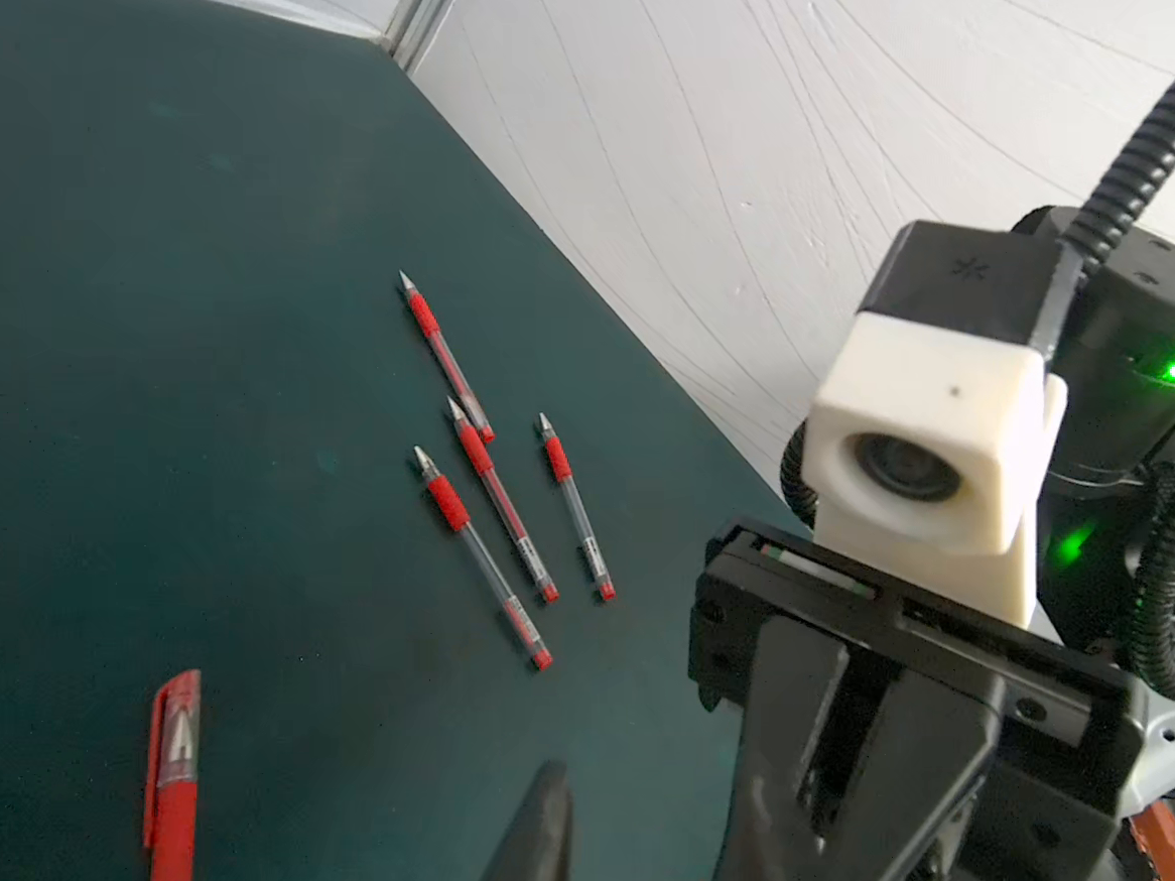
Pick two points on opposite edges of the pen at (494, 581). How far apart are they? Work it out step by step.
Real size ≈ 13.2 cm
Edges: (416, 447), (545, 667)
Size in pixels = sqrt((545 - 416)^2 + (667 - 447)^2) = 255 px
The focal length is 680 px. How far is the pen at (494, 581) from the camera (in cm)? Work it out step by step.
Depth = focal length * real size / size in pixels = 680 * 13.2 / 255 = 35.2 cm
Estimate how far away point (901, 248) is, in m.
0.133
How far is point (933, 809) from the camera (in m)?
0.126
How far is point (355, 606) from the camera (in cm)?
30.1
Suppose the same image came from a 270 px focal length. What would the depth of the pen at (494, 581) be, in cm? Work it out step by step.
Depth = focal length * real size / size in pixels = 270 * 13.2 / 255 = 14.0 cm
